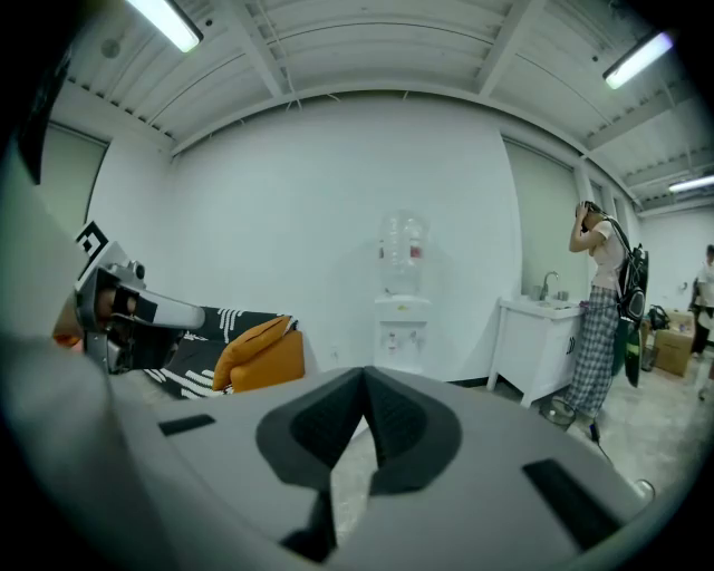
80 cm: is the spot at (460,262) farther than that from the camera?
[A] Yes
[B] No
A
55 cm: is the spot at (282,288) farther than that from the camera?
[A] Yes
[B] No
A
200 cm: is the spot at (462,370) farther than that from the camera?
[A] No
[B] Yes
A
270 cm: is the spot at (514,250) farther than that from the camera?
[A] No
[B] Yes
A
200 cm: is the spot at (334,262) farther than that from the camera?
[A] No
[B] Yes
A
